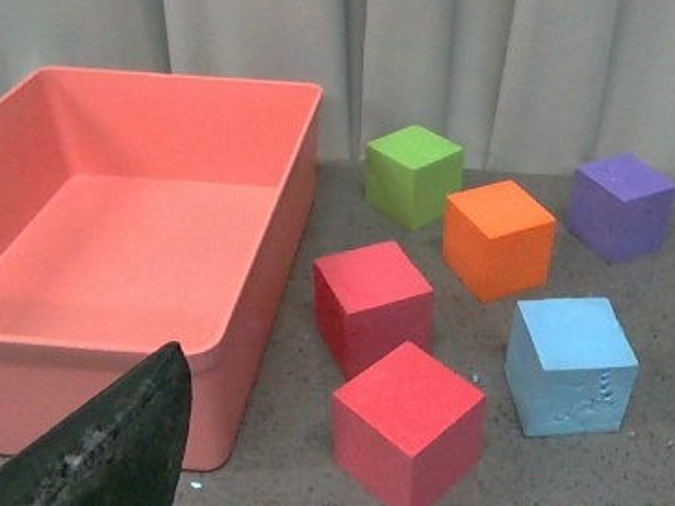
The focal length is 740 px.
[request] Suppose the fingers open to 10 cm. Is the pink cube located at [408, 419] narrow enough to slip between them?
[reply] Yes.
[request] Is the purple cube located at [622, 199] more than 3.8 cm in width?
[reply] Yes.
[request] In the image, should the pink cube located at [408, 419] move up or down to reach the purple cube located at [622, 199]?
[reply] Up.
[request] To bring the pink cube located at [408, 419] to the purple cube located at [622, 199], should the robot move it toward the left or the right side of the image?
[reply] Right.
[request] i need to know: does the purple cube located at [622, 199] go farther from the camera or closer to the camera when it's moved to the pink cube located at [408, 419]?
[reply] Closer.
